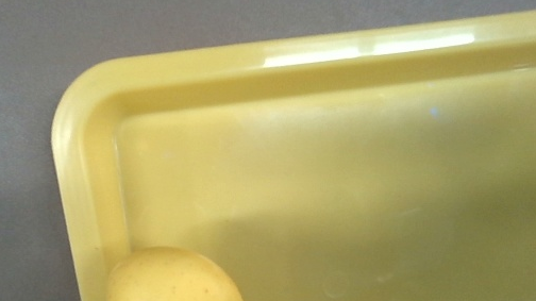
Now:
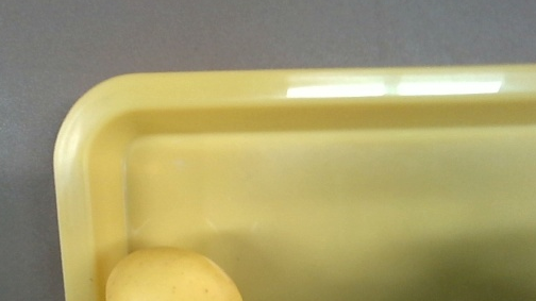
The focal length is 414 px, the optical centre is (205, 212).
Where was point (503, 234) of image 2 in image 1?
[462, 176]
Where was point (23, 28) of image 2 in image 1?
[10, 27]
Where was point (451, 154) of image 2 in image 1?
[409, 108]
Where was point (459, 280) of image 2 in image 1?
[428, 221]
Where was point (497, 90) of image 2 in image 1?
[442, 45]
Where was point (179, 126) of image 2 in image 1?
[161, 104]
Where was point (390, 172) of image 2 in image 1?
[356, 129]
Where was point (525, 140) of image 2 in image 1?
[474, 89]
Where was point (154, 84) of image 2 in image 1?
[135, 67]
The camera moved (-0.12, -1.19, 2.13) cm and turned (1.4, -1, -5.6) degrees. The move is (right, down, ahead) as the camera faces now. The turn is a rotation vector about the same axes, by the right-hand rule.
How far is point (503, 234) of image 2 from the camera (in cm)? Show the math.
In image 1: (462, 176)
Lens distortion: small
With the camera's turn undone = (462, 176) rotated by (-1.4, 1, 5.6) degrees = (474, 212)
Shift in x = 474 - 503 = -29 px
Pixels from centre = 474 - 205 = 269 px
Depth = (focal length · move right - pixels from centre · move ahead) / shift = (414 · (-0.12) - 269 · 2.13) / (-29) = (-49.68 - 572.97) / (-29) = -622.65 / (-29) = 21.5 cm
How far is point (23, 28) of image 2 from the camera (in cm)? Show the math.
In image 1: (10, 27)
Lens distortion: small
With the camera's turn undone = (10, 27) rotated by (-1.4, 1, 5.6) degrees = (39, 23)
Shift in x = 39 - 23 = 16 px
Pixels from centre = 39 - 205 = -166 px
Depth = (focal length · move right - pixels from centre · move ahead) / shift = (414 · (-0.12) - (-166) · 2.13) / 16 = (-49.68 - (-353.58)) / 16 = 303.9 / 16 = 19.0 cm
